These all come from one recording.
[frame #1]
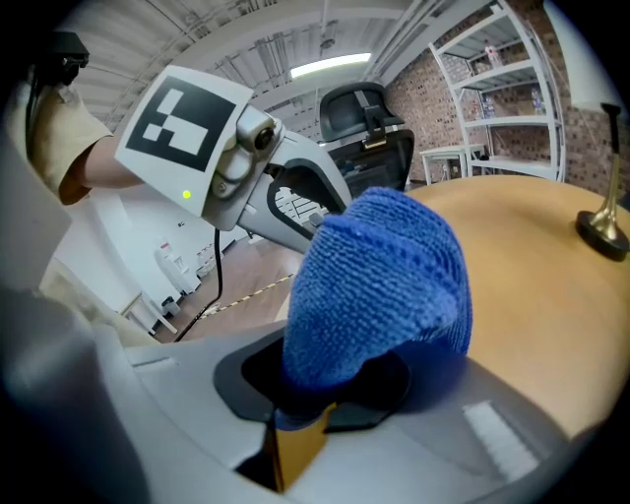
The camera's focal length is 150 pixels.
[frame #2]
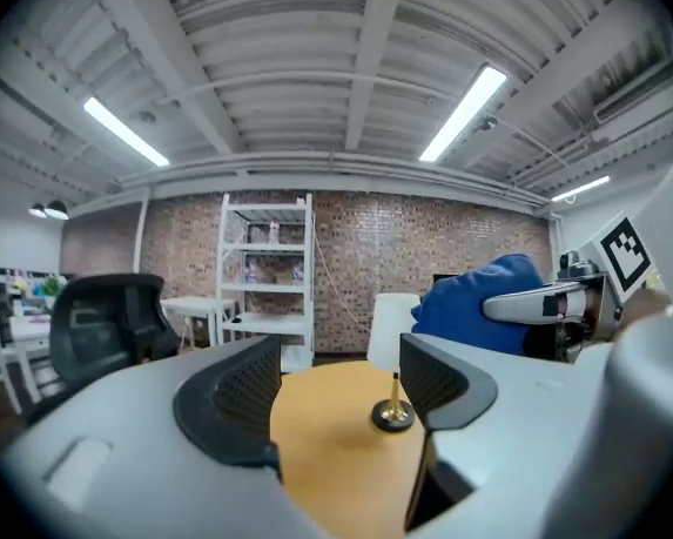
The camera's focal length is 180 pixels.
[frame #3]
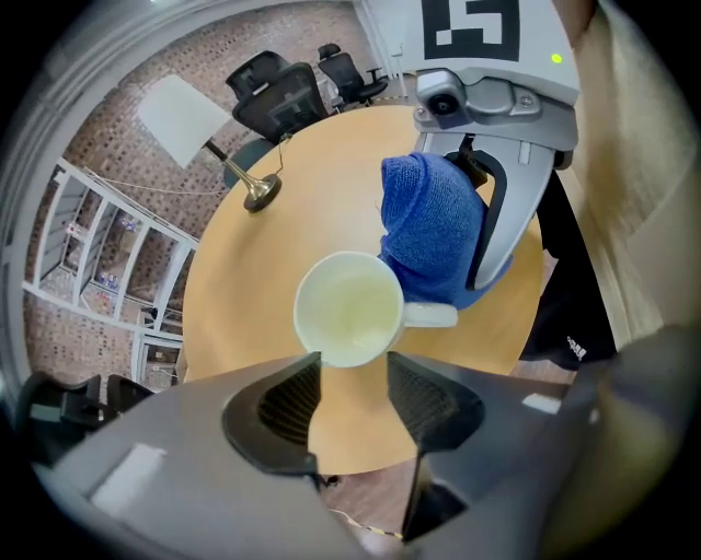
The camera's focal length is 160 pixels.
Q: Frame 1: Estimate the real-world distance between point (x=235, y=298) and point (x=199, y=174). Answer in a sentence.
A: The real-world distance between point (x=235, y=298) and point (x=199, y=174) is approximately 2.052 metres.
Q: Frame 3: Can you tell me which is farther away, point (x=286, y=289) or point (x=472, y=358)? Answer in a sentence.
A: Between point (x=286, y=289) and point (x=472, y=358), the greater distance from the camera belongs to point (x=286, y=289).
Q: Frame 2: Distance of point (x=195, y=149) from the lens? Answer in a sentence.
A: Relative to the camera, point (x=195, y=149) sits at a depth of 1.864 metres.
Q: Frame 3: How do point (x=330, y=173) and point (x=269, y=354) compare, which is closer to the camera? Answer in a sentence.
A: The nearer to the camera, of point (x=330, y=173) and point (x=269, y=354), is point (x=269, y=354).
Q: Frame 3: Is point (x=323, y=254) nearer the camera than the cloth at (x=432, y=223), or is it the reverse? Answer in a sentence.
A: For point (x=323, y=254) versus the cloth at (x=432, y=223), closer to the camera is the cloth at (x=432, y=223).
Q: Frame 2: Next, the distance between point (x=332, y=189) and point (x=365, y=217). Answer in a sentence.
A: The vector from point (x=332, y=189) to point (x=365, y=217) has a length of 0.611 metres.
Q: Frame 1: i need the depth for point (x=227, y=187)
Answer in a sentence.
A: Point (x=227, y=187) is at a depth of 0.092 metres.
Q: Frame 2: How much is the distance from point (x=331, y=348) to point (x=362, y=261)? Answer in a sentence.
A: The distance of point (x=331, y=348) from point (x=362, y=261) is about 1.253 metres.
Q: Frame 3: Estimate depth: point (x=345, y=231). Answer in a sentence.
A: Measured from the camera, point (x=345, y=231) is 0.253 metres away.
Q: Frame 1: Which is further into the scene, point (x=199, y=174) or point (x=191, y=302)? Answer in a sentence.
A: Comparing point (x=191, y=302) and point (x=199, y=174), the more distant object is point (x=191, y=302).
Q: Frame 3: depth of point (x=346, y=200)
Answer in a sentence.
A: Seen from the camera, point (x=346, y=200) lies at a depth of 0.277 metres.
